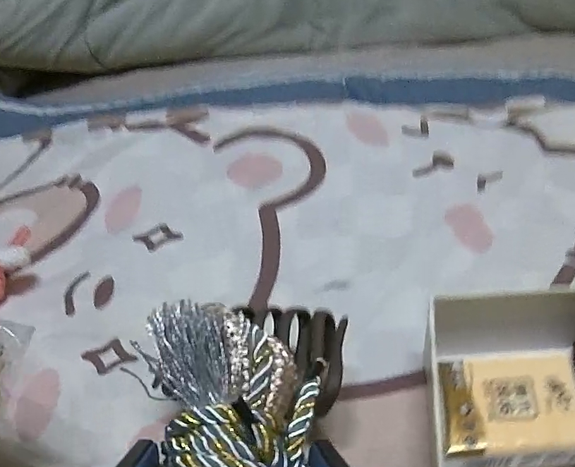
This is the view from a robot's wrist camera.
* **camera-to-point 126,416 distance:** 27.0 centimeters
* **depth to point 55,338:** 31.8 centimeters
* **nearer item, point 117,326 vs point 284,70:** point 117,326
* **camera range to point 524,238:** 33.9 centimeters
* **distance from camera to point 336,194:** 38.6 centimeters
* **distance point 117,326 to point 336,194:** 18.2 centimeters
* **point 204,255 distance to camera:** 35.4 centimeters
